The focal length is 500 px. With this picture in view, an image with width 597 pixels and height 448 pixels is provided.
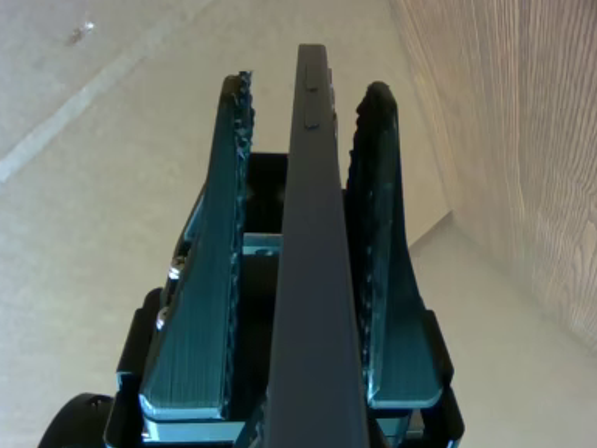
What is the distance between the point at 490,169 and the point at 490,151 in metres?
0.045

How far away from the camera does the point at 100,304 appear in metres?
0.585

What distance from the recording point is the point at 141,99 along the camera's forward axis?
0.423 metres

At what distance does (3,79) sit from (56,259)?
0.199 meters

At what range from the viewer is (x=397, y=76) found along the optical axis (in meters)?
0.575

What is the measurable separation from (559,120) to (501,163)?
0.161m

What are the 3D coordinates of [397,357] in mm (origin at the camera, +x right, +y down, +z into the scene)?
(24, 32, 118)

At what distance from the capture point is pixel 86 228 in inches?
19.34

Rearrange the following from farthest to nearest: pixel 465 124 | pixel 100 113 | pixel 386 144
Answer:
pixel 465 124, pixel 100 113, pixel 386 144

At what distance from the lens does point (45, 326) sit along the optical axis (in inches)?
22.17

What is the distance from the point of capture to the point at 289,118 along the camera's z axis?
533 millimetres

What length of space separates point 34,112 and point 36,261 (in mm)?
166

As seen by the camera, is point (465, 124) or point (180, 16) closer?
point (180, 16)

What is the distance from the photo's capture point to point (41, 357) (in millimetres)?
597

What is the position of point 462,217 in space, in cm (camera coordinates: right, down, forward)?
(28.6, -1.1, 85.8)

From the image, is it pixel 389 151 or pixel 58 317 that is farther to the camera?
pixel 58 317

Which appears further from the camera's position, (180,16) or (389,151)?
(180,16)

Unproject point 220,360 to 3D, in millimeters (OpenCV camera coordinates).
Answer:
(-18, 32, 119)

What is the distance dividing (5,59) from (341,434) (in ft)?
1.220

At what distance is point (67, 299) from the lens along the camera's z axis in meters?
0.552

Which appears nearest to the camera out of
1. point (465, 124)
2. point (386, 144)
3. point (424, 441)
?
point (386, 144)

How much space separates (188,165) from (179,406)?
0.405 metres

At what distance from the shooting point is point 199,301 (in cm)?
11.6
